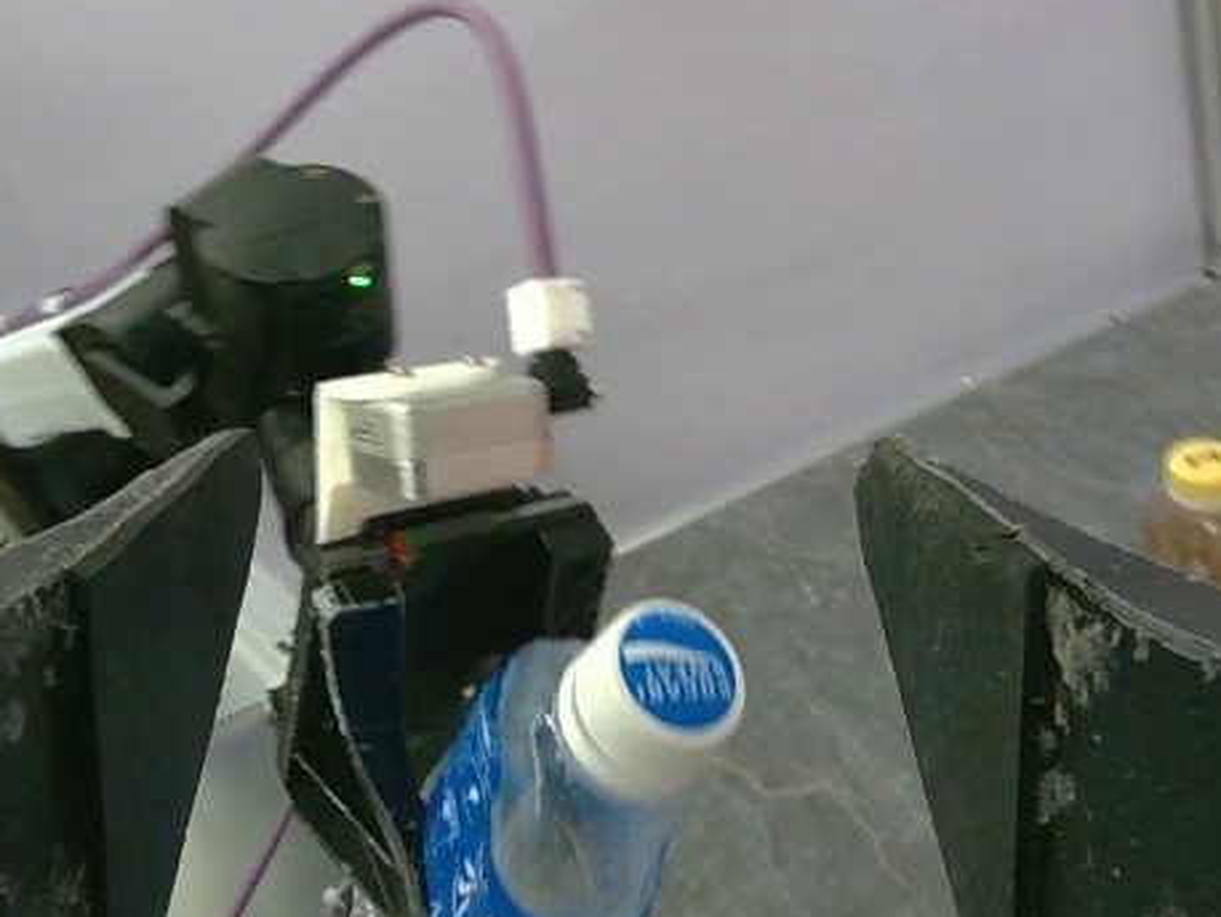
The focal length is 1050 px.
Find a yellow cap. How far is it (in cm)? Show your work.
Position in the image: (1201, 465)
Edges: (1205, 438), (1205, 505)
Span in pixels = 505 − 438 = 67 px
Real span ≈ 3.1 cm
Depth = focal length × real span / span in pixels = 1050 × 3.1 / 67 = 48.6 cm
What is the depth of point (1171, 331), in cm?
83.1
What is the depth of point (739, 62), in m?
0.791
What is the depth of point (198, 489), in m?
0.126
